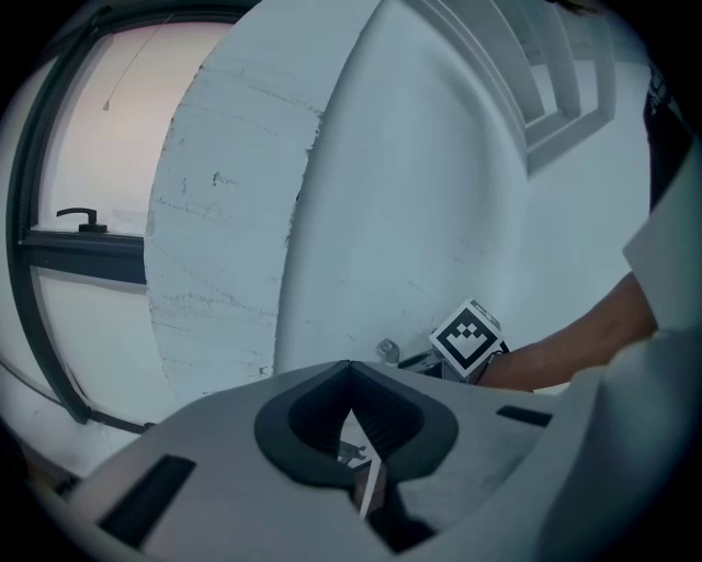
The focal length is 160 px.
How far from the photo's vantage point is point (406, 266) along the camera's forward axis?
24.2cm

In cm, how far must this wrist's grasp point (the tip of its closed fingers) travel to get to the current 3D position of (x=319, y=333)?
10.8

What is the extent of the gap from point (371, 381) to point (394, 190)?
0.685ft

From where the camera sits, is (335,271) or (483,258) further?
(483,258)

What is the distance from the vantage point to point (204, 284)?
3.76 inches

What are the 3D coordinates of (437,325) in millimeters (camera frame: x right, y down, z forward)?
(196, 100, 342)

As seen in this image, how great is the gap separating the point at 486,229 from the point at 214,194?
1.684 feet

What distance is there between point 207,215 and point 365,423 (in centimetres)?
16.5

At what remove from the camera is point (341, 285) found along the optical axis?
200 millimetres

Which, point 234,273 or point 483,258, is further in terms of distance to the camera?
point 483,258

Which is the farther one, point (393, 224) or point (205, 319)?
point (393, 224)

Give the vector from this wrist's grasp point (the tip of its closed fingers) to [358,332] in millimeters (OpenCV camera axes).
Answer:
(4, 21, 126)

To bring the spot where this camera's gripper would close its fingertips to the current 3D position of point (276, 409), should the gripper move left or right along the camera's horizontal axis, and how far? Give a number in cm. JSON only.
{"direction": "left", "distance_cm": 3.7}

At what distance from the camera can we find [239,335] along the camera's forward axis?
11.8 cm

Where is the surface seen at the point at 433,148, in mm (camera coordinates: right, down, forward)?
(130, -206, 202)

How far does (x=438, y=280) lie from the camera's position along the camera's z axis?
294 mm

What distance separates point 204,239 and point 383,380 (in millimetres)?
141

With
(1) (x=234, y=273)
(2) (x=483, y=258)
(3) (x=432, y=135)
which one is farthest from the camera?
(2) (x=483, y=258)

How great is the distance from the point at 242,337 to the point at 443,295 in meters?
0.35

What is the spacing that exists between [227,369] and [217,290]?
0.08 metres

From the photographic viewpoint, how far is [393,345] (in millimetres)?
280

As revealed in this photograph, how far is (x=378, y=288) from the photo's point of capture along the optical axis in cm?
22.9

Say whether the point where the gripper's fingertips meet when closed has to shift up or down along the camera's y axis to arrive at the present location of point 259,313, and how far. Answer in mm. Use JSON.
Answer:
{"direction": "up", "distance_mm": 27}

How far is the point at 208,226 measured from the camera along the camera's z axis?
87 mm

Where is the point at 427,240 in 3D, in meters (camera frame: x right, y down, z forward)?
(0.124, -0.064, 0.248)

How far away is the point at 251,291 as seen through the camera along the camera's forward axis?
11.5 cm

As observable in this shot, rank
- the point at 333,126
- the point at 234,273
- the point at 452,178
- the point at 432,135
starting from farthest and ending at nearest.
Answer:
the point at 452,178
the point at 432,135
the point at 333,126
the point at 234,273
